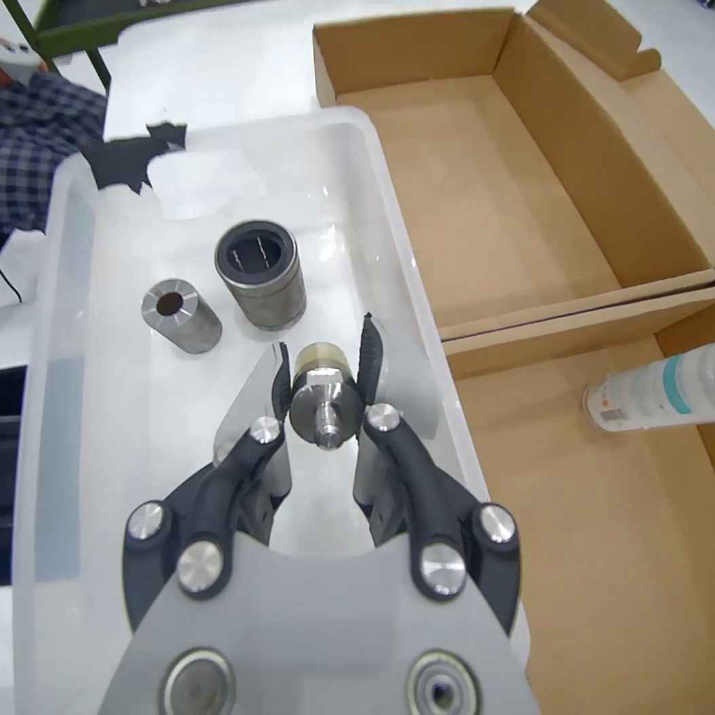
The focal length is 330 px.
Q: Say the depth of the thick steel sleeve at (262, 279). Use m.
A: 0.191 m.
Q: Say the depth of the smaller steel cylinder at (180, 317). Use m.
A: 0.207 m.
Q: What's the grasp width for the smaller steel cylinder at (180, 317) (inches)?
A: 1.4 in.
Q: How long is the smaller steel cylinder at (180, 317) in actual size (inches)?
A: 2.3 in.
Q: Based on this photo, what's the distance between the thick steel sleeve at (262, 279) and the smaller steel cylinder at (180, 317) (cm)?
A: 6.2 cm.
